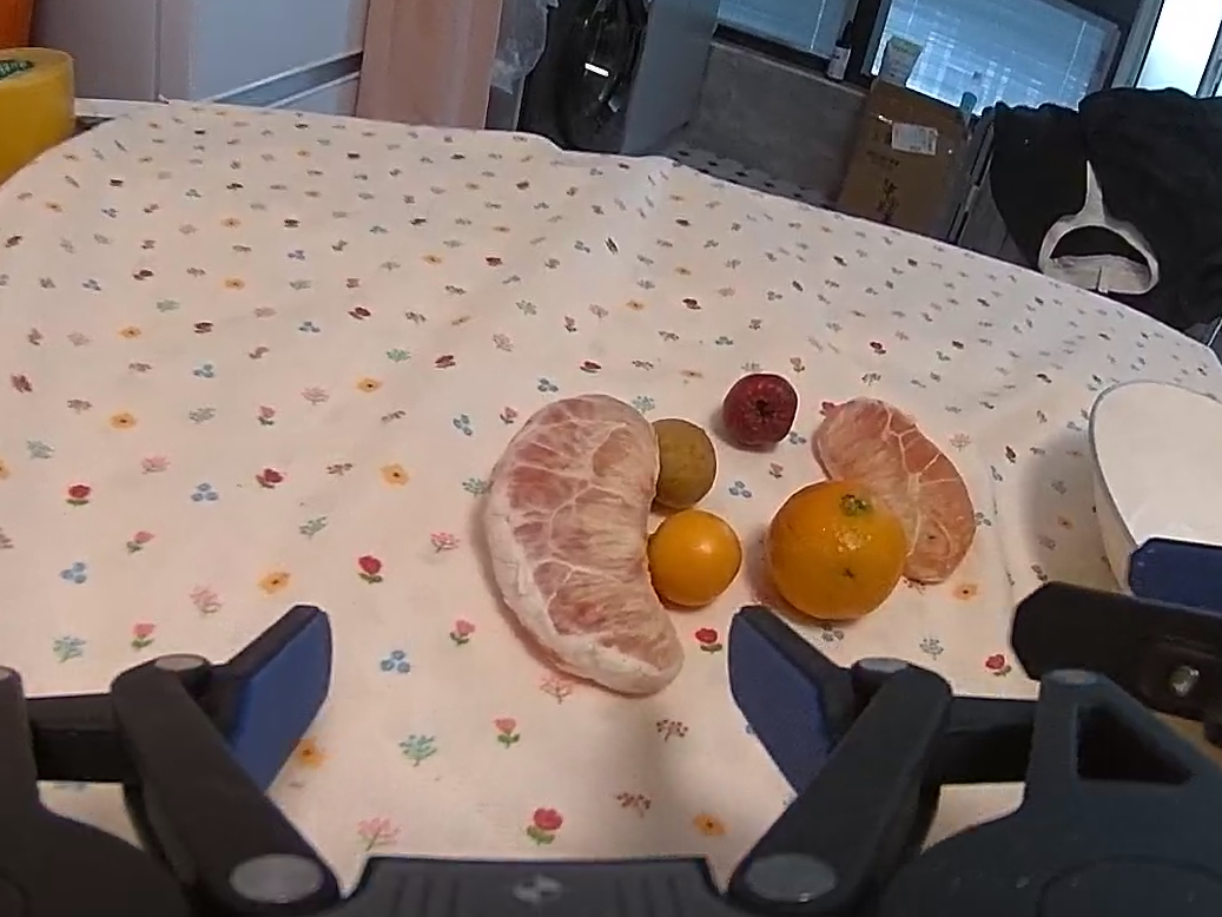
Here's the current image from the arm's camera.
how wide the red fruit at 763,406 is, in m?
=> 0.025 m.
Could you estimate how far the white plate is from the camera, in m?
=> 0.297 m.
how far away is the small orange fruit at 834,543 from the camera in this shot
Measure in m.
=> 0.216 m.
